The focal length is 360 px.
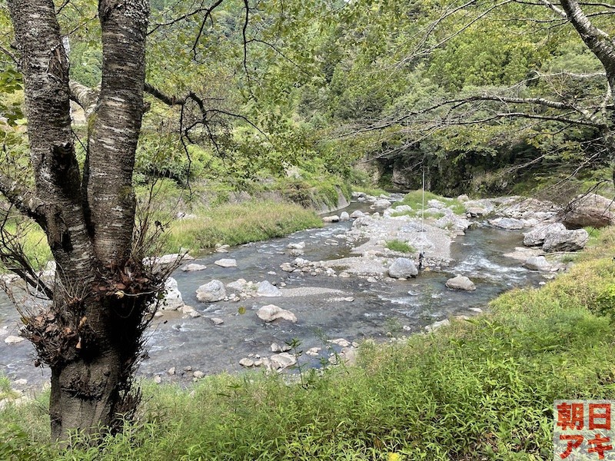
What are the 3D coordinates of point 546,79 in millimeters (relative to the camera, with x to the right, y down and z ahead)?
(2999, -1892, 4465)

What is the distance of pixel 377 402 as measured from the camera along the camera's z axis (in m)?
2.84

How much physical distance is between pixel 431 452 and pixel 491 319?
4.69 metres

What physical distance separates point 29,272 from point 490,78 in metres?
34.1

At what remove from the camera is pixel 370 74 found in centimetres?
446

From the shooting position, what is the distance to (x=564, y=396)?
2.72m

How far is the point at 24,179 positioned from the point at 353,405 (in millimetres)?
3061

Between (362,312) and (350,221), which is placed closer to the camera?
(362,312)

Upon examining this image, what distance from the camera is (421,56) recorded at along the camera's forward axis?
4496 millimetres

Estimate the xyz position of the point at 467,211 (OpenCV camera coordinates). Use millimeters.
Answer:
(10675, -1260, 23859)

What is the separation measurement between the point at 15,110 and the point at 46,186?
0.46 m

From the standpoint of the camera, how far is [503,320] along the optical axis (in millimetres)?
5965

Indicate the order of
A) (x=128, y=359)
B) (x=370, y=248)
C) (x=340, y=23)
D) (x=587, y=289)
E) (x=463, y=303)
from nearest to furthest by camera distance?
1. (x=128, y=359)
2. (x=340, y=23)
3. (x=587, y=289)
4. (x=463, y=303)
5. (x=370, y=248)

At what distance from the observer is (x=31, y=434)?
316 cm

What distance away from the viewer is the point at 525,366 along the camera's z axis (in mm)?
3104

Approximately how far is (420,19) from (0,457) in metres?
5.59

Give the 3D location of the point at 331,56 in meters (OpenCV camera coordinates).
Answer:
(0.27, -1.94, 3.98)

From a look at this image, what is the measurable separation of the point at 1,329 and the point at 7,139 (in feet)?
25.5

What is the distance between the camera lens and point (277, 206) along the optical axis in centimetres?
2025

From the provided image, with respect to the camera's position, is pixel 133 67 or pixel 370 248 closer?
pixel 133 67

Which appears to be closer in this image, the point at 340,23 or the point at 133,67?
the point at 133,67

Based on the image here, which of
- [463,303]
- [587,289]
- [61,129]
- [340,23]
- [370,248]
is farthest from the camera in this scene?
[370,248]

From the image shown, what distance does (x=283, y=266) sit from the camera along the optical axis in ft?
40.8
